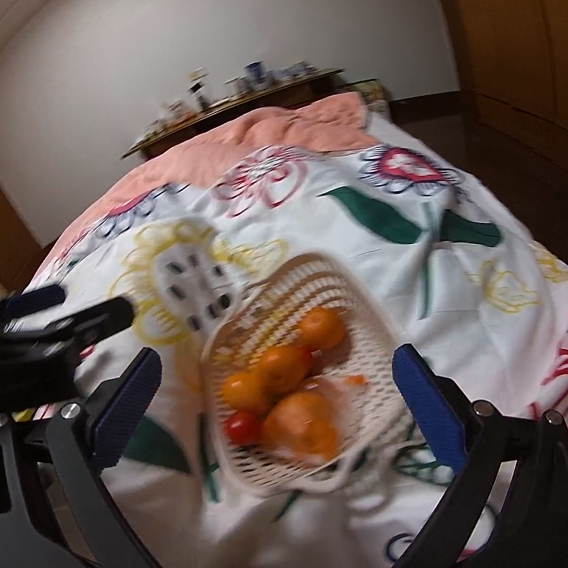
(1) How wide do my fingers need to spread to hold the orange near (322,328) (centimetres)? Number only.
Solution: 4.1
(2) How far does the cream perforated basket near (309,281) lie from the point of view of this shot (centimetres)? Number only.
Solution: 25.4
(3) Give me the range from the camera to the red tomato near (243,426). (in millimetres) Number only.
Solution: 201
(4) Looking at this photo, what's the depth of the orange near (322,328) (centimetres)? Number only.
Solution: 24.1
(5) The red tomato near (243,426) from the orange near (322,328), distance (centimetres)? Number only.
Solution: 10.4
